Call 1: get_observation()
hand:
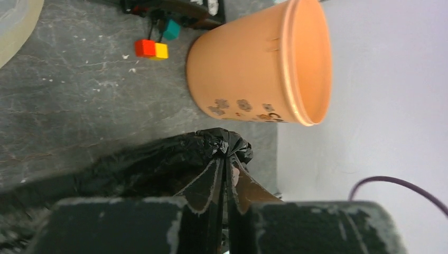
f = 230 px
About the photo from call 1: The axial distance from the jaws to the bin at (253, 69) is 230 mm.
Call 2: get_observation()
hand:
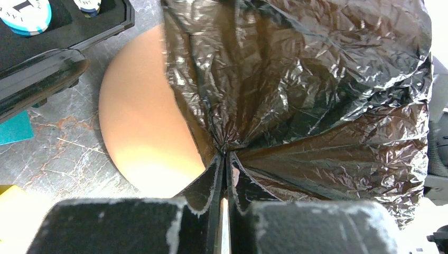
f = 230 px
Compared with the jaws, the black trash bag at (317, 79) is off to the right.
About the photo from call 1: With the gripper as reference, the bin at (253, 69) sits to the right.
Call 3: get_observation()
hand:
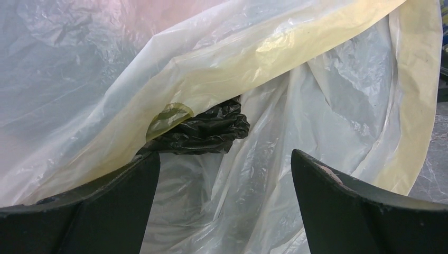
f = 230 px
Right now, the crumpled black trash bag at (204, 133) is 21 mm from the gripper tips.
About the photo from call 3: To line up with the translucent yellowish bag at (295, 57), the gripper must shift right.
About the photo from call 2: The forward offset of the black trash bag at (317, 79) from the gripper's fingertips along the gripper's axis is 17 mm.
